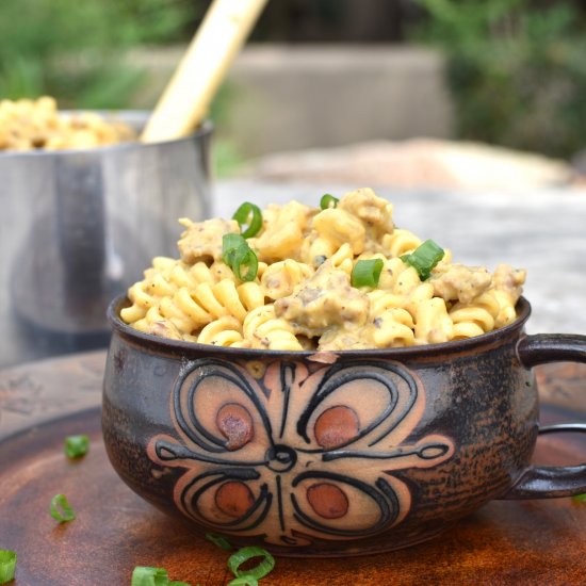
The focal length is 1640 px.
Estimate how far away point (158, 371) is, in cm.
44.2
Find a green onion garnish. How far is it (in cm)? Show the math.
Location: (239, 257)
Edge pixels: (225, 234), (254, 279)
Size in pixels = √((254 - 225)² + (279 - 234)²) = 54 px
True size ≈ 1.5 cm
Distance from the camera = focal length · true size / size in pixels = 1640 · 1.5 / 54 = 45.6 cm
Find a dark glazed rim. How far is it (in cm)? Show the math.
Location: (315, 356)
Edge pixels: (114, 330), (517, 334)
Size in pixels = √((517 - 114)² + (334 - 330)²) = 403 px
True size ≈ 10.7 cm
Distance from the camera = focal length · true size / size in pixels = 1640 · 10.7 / 403 = 43.5 cm
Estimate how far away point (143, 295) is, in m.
0.471
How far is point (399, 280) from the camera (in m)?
0.453
